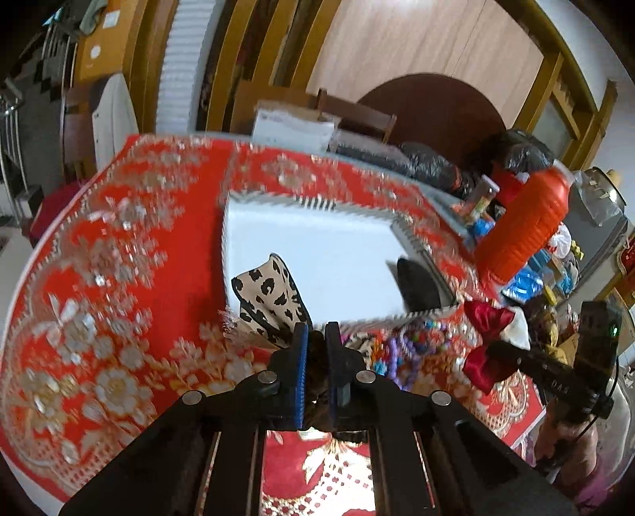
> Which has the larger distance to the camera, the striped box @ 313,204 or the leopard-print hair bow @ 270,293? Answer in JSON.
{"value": "striped box"}
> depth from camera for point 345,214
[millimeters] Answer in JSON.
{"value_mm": 431}
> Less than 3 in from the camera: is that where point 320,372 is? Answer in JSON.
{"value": false}
